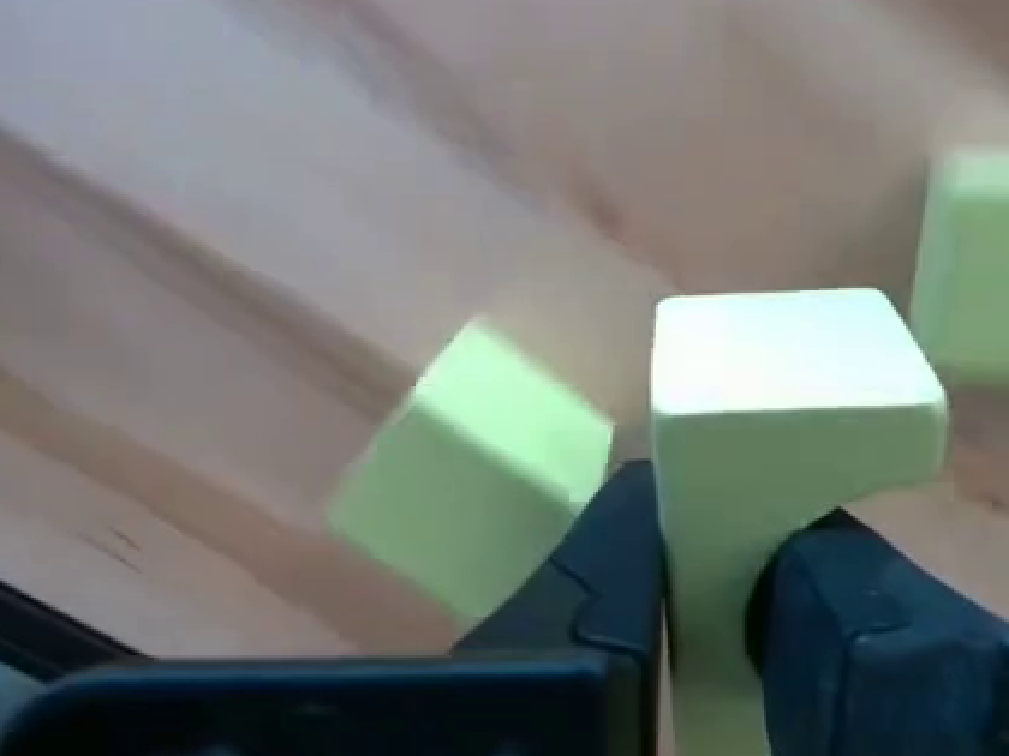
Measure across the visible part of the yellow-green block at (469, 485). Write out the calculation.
Physical span ≈ 4.0 cm
Endpoints: (403, 575), (552, 374)
Span in the image = √((552 - 403)² + (575 - 374)²) = 250 px
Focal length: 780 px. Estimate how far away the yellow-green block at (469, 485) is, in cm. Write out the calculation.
Depth = focal length × physical span / span in the image = 780 × 4.0 / 250 = 12.5 cm
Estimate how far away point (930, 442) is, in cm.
7.5
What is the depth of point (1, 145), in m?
0.128
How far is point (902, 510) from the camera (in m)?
0.135
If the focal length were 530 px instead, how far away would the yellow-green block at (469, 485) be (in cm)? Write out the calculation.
Depth = focal length × physical span / span in the image = 530 × 4.0 / 250 = 8.5 cm
